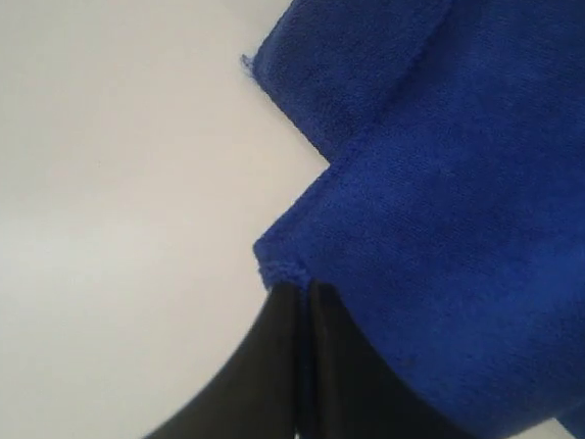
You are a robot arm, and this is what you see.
[request] please estimate depth for the towel located at (460, 221)
(Unit: cm) No need to be exact.
[reply] 18 cm
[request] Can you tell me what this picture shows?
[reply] A dark gripper reaches toward a folded blue cloth lying on a plain, pale surface.
[request] distance from camera to the spot at pixel (84, 105)? (Unit: cm) No need to be exact.
[reply] 27 cm
[request] Guess how far the table located at (92, 169) is from the lens. (Unit: cm) No need to be exact.
[reply] 27 cm
[request] What's the z-distance of the spot at pixel (520, 283) from the camera? (Unit: cm) No need to be exact.
[reply] 17 cm
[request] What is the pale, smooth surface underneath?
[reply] The pale surface is under a blue cloth.
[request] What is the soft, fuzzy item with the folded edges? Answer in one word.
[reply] Towel
